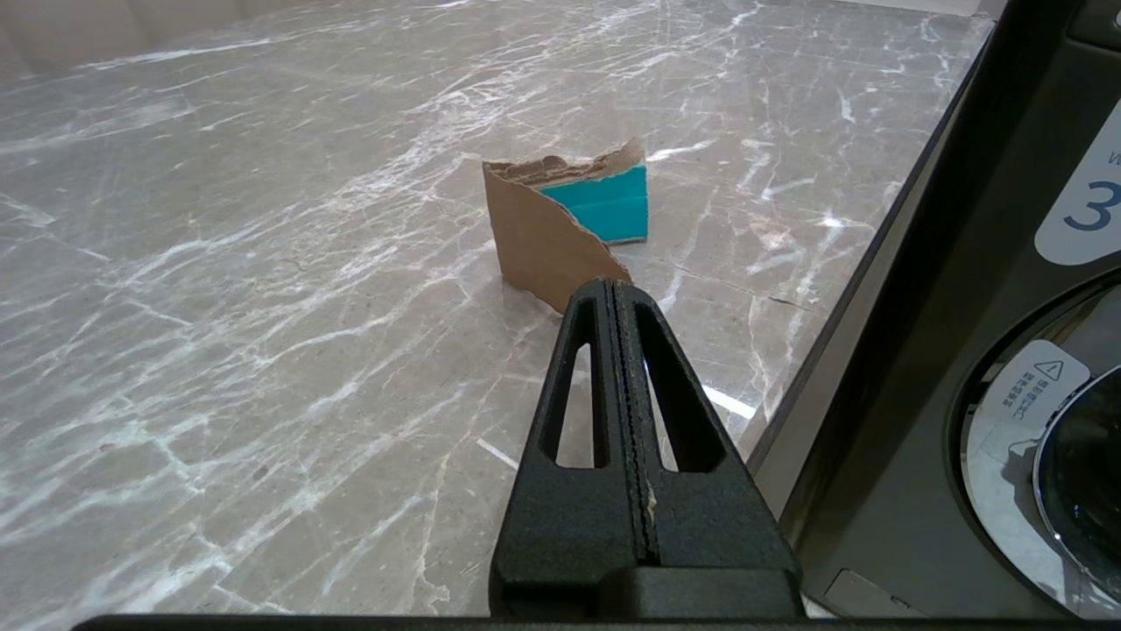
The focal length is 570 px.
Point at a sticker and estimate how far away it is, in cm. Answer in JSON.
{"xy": [1037, 379], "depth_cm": 51.4}
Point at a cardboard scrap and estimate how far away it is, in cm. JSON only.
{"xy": [554, 255], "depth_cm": 16.7}
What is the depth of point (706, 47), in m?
0.422
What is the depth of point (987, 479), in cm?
59.9
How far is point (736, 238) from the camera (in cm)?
22.3
